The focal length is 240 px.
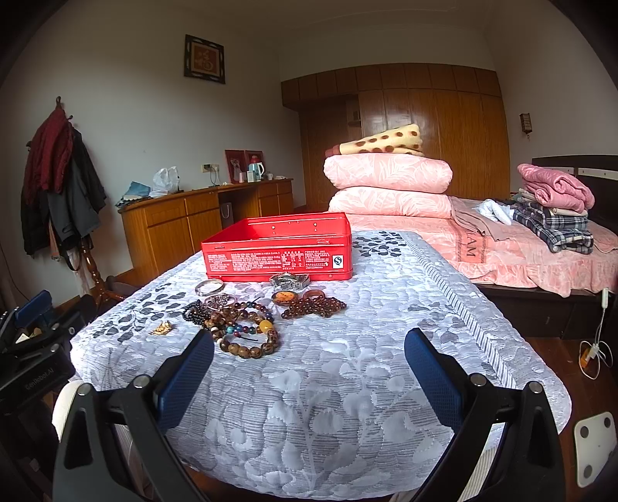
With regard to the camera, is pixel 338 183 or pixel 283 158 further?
pixel 283 158

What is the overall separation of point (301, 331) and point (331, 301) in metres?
0.056

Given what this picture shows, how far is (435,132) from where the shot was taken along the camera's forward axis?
2746 millimetres

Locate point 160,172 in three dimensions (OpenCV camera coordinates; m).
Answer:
(-1.173, -0.713, 1.503)

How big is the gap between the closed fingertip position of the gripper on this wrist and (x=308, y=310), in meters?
0.146

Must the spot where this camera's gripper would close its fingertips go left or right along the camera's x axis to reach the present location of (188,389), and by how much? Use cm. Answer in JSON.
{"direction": "left", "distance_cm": 4.8}

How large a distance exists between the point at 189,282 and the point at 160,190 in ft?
5.362

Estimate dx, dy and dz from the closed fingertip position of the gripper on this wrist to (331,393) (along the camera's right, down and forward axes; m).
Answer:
(0.016, 0.060, 0.027)

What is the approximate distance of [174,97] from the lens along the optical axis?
5.618ft

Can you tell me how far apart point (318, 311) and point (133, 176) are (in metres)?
2.166

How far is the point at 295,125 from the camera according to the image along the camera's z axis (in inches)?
155.29

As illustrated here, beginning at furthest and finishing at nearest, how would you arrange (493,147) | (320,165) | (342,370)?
(320,165) > (493,147) > (342,370)

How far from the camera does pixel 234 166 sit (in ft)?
8.947

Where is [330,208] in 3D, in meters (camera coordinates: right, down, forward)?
(0.114, -0.291, 1.243)

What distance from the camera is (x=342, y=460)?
0.110m

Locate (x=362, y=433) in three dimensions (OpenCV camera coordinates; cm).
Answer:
(3.5, 11.1, 12.4)

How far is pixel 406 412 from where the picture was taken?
0.427 ft

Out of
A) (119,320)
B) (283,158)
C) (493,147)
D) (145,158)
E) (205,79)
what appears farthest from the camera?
(283,158)

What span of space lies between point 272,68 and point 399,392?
4552mm

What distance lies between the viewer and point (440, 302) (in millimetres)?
258

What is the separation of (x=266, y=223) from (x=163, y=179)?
1538 millimetres

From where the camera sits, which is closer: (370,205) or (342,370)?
(342,370)

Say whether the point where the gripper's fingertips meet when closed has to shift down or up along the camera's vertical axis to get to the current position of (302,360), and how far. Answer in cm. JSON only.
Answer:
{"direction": "down", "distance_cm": 4.9}

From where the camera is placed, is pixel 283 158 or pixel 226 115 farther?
pixel 283 158

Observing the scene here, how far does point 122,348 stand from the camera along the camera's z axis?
0.202 meters

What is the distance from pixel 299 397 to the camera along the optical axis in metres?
0.154

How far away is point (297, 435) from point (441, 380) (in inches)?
4.27
